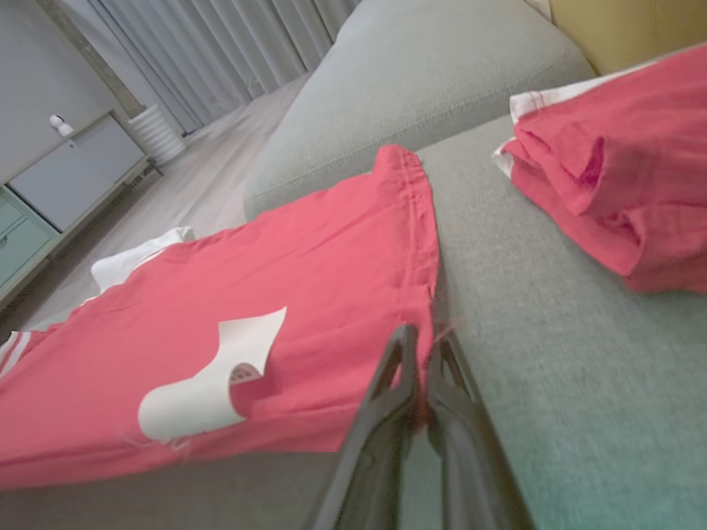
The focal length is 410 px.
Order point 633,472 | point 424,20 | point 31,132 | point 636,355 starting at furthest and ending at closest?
point 31,132, point 424,20, point 636,355, point 633,472

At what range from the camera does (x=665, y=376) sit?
123 mm

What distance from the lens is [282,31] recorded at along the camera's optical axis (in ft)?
11.639

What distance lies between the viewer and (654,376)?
0.125 meters

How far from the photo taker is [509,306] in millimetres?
177

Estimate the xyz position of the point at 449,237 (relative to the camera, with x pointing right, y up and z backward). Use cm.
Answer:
(5.6, 1.7, -23.6)

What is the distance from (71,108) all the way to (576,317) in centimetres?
373.7

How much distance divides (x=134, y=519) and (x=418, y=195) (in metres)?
0.237

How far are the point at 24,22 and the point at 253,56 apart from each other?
1.490 metres

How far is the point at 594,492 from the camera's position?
112 mm

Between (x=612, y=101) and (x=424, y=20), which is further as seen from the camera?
(x=424, y=20)

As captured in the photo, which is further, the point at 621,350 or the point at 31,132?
the point at 31,132

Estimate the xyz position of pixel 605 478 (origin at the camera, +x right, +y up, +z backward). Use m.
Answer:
(0.079, -0.067, -0.112)

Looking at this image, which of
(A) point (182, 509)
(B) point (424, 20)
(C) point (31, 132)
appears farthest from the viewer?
(C) point (31, 132)

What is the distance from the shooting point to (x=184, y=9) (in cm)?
355.7

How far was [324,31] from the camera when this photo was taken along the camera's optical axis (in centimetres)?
350.5

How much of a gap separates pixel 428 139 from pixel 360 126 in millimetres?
109

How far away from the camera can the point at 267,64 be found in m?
3.712

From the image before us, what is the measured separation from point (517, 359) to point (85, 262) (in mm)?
2655

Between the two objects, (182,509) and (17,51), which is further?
(17,51)

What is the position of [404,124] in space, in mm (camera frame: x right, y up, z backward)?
(69, 188, -561)

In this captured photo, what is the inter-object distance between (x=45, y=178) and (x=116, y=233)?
1.358 feet

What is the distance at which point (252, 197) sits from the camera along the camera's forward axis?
670 mm
